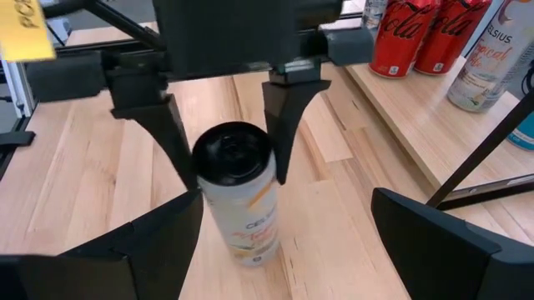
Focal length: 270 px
[request] With the shelf board at (440, 132) as the reference, is the red can at (410, 13) down or up on screen?
[reply] up
[request] To put the blue can at (521, 137) where the red can at (410, 13) is, should it go right or left in the photo?
[reply] left
[request] Which way must the blue can at (521, 137) move to reach the shelf board at (440, 132), left or right?
[reply] left
[request] Picture-wise, is the red can at (410, 13) up or down from the blue can at (521, 137)?
[reply] up
[request] Is advancing the gripper 600mm too little to take its fingertips up to the red can at (410, 13)?
[reply] No.
